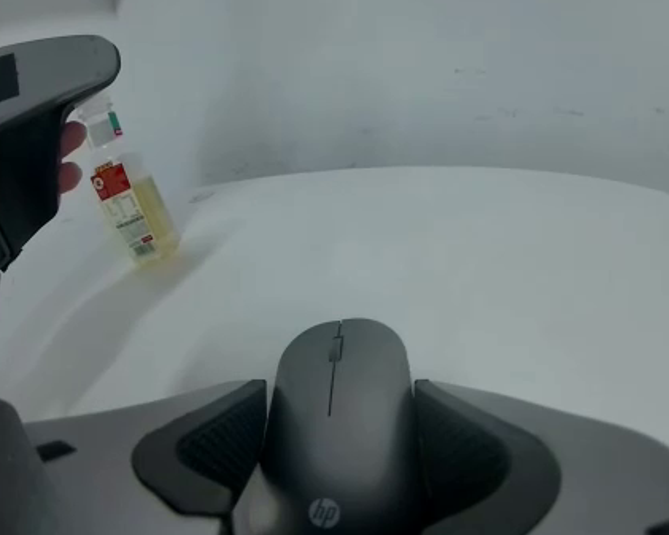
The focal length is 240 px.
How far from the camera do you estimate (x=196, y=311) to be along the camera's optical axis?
0.206 m

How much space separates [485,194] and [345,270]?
26.2cm

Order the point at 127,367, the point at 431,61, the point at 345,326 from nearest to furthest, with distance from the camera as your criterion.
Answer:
the point at 345,326 → the point at 127,367 → the point at 431,61

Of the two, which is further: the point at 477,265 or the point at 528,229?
the point at 528,229

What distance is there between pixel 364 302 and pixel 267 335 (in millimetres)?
80

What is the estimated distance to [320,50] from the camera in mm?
435

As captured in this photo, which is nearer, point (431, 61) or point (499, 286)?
point (499, 286)

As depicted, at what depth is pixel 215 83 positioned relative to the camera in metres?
0.532

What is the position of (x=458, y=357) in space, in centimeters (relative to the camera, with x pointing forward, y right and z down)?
(14.0, 8.0, 5.9)

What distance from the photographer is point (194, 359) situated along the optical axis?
16.4 centimetres

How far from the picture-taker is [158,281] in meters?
0.254

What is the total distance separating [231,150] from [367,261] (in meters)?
0.653

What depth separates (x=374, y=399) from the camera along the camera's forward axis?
0.079 m

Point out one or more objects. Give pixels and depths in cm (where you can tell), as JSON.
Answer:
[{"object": "white table", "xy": [541, 278], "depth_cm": 17.8}, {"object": "small clear bottle", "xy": [131, 197]}, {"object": "dark grey computer mouse", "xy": [337, 461], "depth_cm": 6.3}]

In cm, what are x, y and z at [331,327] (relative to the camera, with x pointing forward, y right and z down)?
(10.6, -0.1, 2.7)

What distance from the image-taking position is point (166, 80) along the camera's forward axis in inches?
21.42

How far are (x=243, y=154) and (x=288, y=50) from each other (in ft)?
1.044

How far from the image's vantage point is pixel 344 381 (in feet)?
0.276
